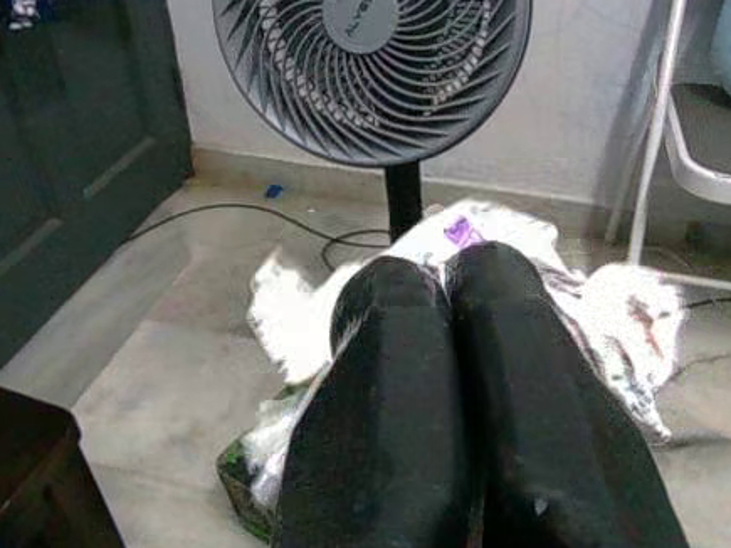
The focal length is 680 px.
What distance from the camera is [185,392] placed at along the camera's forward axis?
107.7cm

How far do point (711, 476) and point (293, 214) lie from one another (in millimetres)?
903

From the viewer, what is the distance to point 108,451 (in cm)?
99.8

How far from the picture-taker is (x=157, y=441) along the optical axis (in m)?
1.011

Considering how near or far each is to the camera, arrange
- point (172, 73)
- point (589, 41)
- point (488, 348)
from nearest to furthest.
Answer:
point (488, 348) → point (589, 41) → point (172, 73)

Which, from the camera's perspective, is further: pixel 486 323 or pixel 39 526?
pixel 39 526

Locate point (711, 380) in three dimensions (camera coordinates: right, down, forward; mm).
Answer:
(527, 163, 1028)

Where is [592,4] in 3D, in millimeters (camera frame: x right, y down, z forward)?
(385, -458, 1118)

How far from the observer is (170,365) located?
111.9 cm

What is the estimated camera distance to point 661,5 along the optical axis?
3.560 ft

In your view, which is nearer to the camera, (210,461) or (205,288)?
(210,461)

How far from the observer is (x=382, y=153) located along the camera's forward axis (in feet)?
1.883

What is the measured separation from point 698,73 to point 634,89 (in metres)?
0.145

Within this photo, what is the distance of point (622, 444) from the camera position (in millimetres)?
63

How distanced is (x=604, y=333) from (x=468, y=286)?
0.138 ft

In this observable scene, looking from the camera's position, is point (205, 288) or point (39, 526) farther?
point (205, 288)

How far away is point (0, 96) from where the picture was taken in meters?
1.033

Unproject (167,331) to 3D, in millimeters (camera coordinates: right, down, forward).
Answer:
(-336, 98, 1176)

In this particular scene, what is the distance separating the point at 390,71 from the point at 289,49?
0.299ft

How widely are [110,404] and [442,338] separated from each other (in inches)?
42.67

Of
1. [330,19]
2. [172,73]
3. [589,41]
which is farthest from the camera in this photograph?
[172,73]

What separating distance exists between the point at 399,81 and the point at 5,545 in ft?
1.474

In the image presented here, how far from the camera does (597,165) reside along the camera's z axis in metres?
1.272
